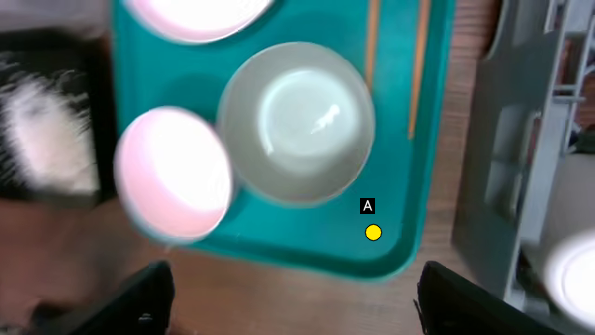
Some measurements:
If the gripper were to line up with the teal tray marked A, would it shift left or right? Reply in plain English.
Relative to the gripper, the teal tray marked A is on the right.
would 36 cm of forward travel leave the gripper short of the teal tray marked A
No
